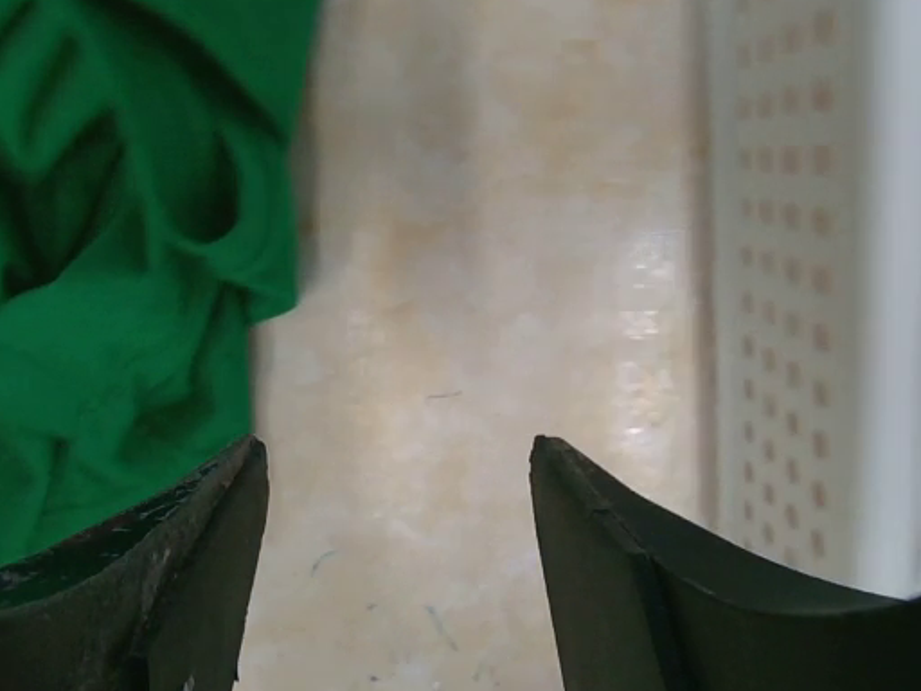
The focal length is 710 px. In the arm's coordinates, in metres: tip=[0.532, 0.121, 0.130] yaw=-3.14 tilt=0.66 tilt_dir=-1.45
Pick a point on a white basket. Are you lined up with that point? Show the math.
White basket: pixel (855, 22)
Where the gripper would land, going straight down: (434, 345)
Gap right in the picture ≈ 0.128 m
Gap up in the picture ≈ 0.106 m
Picture right, in the arm's axes = (cos(yaw), sin(yaw)) = (cos(-3.14), sin(-3.14)) = (-1.000, -0.002)
Picture up, in the arm's axes = (-sin(yaw), cos(yaw)) = (0.002, -1.000)
Move = gap right · picture right + gap up · picture up = 0.128 · (-1.000, -0.002) + 0.106 · (0.002, -1.000) = (-0.128, -0.106) m
Goal = tip + move = (0.532, 0.121) + (-0.128, -0.106) = (0.404, 0.015) m
Length of the move = √((-0.128)² + (-0.106)²) = 0.166 m
Lined up (within 0.02 m)? 0.166 ≥ 0.02, so no
